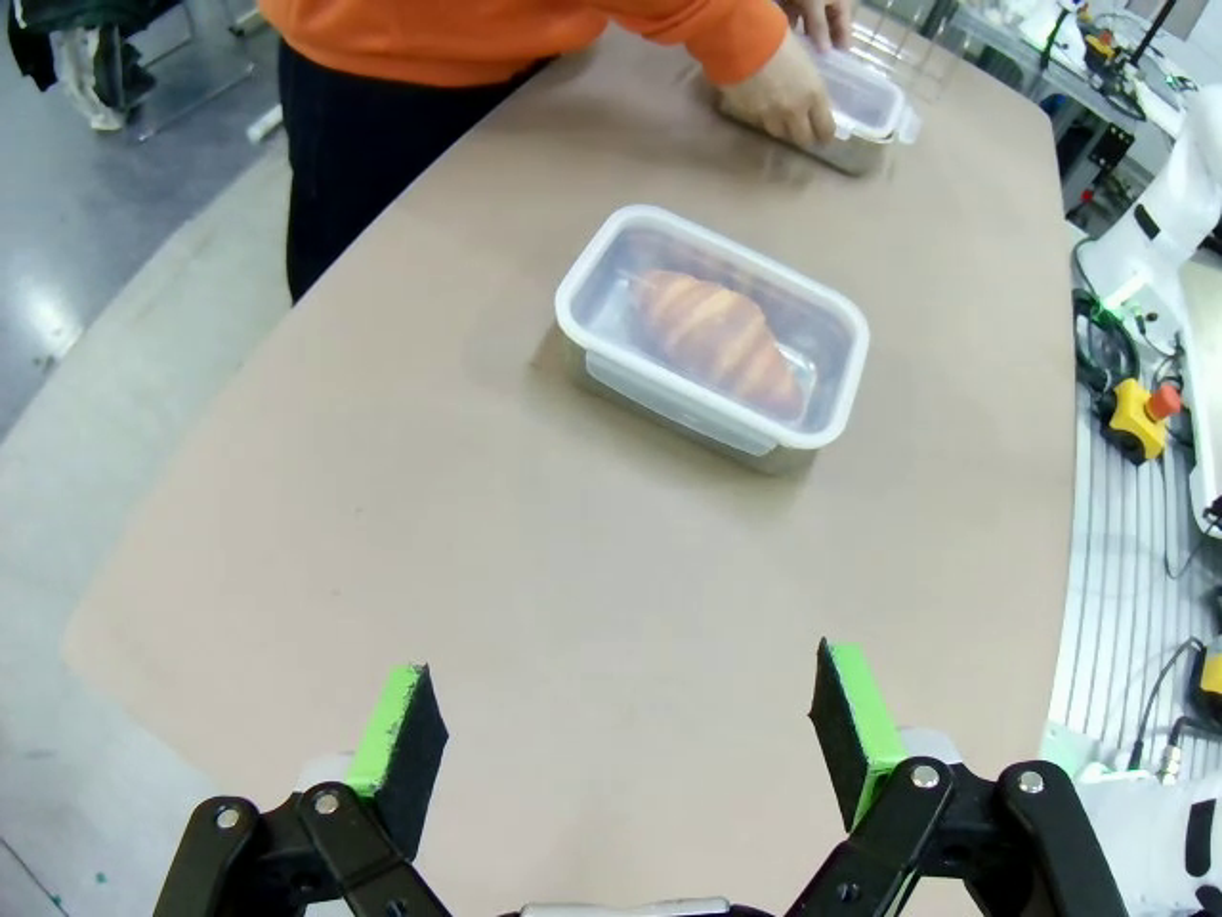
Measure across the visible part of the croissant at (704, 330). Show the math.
Real size ≈ 12.3 cm
Edges: (634, 297), (793, 373)
Apparent size = √((793 - 634)² + (373 - 297)²) = 176 px
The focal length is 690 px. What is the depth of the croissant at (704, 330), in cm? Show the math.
Depth = focal length × real size / apparent size = 690 × 12.3 / 176 = 48.2 cm
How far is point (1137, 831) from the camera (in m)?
0.45
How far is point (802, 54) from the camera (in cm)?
51.4
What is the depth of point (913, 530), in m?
0.45
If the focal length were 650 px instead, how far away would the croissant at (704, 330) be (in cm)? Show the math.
Depth = focal length × real size / apparent size = 650 × 12.3 / 176 = 45.4 cm
